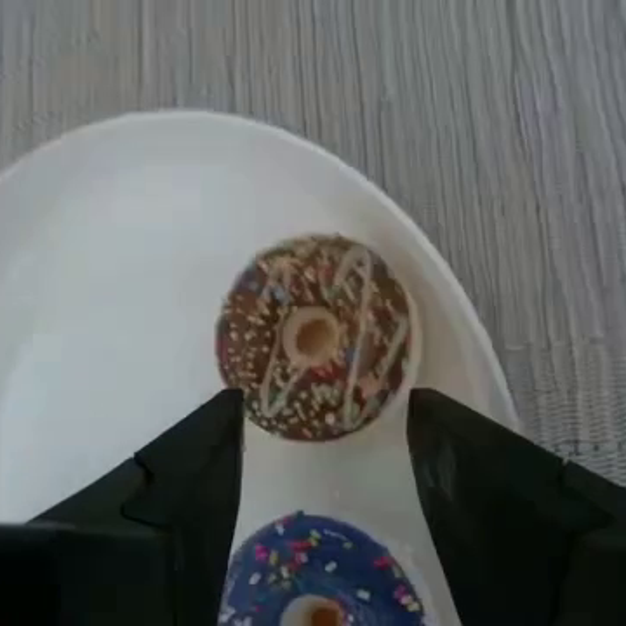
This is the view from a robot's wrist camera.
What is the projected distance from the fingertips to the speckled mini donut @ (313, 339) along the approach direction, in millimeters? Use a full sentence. Counting only the direction the gripper points, the speckled mini donut @ (313, 339) is ahead of the jaw tips by 15 millimeters.
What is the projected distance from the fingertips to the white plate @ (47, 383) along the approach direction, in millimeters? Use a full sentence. Counting only the direction the gripper points, the white plate @ (47, 383) is ahead of the jaw tips by 55 millimeters.
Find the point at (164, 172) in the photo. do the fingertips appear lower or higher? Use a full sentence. In the photo, the fingertips appear lower than the point at (164, 172).
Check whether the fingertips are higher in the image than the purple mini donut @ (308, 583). Yes.
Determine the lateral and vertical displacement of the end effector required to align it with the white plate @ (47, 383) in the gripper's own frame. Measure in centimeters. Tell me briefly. Shift 7.4 centimeters left and 2.0 centimeters down.
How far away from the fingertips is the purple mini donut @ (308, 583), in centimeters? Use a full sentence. Distance from the claw tips to the purple mini donut @ (308, 583) is estimated at 3.3 centimeters.
